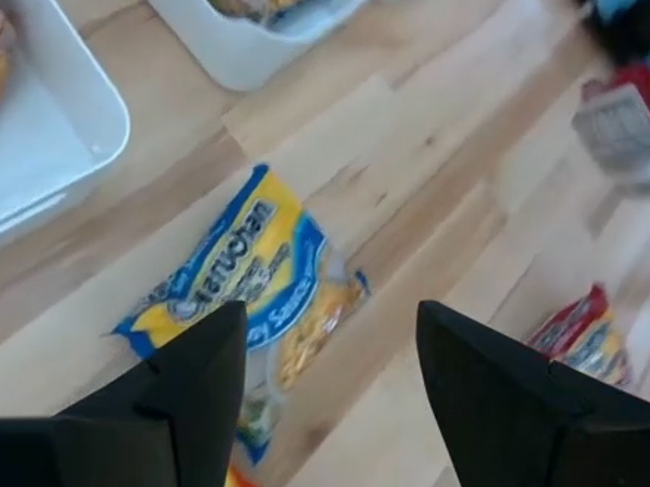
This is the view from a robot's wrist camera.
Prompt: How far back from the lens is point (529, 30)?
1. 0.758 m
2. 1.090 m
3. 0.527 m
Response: 3

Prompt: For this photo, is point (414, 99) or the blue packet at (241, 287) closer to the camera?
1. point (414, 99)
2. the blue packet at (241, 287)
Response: 2

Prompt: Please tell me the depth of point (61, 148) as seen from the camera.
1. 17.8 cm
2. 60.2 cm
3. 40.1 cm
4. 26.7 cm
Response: 4

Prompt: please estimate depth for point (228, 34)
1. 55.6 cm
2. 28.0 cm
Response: 2

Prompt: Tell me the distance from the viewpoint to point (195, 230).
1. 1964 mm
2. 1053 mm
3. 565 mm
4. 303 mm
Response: 4

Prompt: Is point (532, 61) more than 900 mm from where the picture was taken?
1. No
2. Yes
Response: 1

